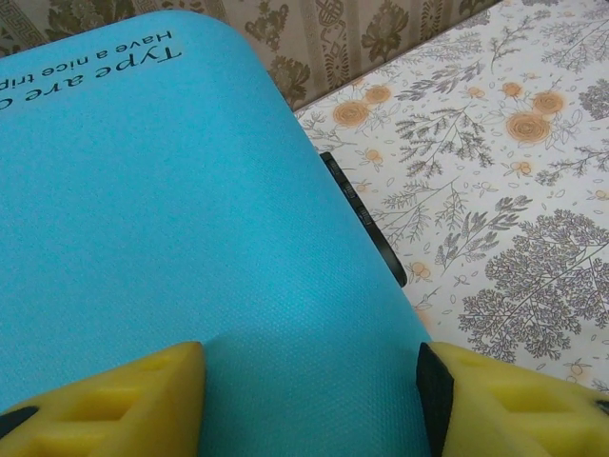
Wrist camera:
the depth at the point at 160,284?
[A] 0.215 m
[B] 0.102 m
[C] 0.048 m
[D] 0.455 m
B
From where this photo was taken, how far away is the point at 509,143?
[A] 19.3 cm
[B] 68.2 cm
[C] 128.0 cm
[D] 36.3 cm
D
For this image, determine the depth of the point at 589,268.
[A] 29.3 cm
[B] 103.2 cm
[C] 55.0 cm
A
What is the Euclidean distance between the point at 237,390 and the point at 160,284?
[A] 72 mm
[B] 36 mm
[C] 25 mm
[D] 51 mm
B
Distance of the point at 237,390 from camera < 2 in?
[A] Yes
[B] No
B
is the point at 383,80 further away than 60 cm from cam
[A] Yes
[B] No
B
